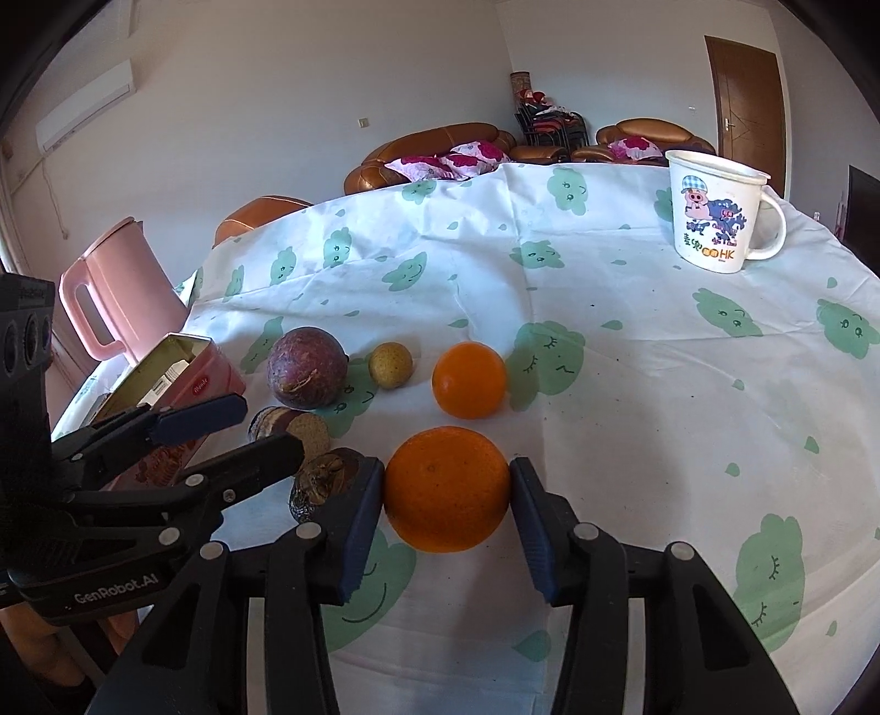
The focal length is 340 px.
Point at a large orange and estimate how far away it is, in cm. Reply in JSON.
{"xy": [447, 477], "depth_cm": 10.3}
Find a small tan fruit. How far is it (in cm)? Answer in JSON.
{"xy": [389, 361], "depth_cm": 18.3}
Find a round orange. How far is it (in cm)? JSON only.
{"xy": [468, 380], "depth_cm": 14.9}
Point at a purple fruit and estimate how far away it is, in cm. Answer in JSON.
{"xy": [307, 368], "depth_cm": 16.7}
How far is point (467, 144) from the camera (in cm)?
250.3
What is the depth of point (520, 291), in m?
0.222
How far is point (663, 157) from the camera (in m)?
2.114
